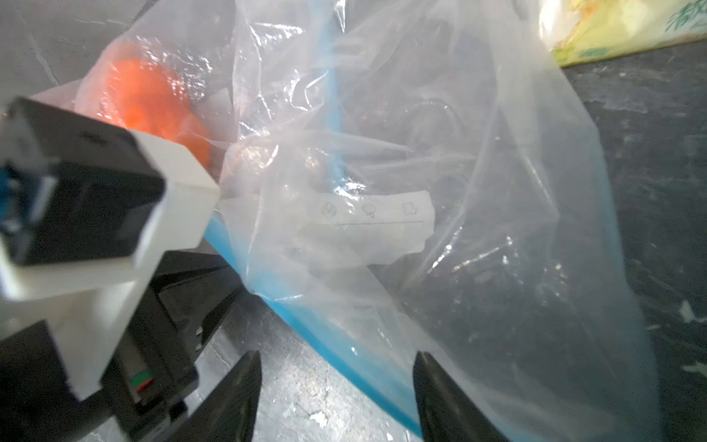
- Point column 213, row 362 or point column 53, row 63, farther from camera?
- Point column 53, row 63
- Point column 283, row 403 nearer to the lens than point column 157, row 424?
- No
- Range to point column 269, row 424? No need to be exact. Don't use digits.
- One hundred sixty-nine millimetres
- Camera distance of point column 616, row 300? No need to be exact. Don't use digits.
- One hundred thirty-one millimetres
